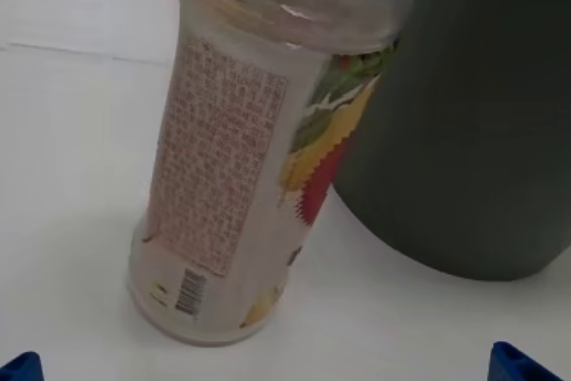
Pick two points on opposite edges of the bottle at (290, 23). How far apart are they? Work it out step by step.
Actual span ≈ 5.9 cm
Endpoints: (180, 5), (395, 41)
Apparent span = √((395 - 180)² + (41 - 5)²) = 218 px
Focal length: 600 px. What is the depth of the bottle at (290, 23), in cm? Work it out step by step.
Distance from the camera = focal length × actual span / apparent span = 600 × 5.9 / 218 = 16.2 cm
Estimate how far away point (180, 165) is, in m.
0.190
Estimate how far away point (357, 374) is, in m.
0.254
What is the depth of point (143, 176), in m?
0.304
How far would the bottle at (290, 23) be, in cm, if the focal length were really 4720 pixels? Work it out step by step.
Distance from the camera = focal length × actual span / apparent span = 4720 × 5.9 / 218 = 127.7 cm
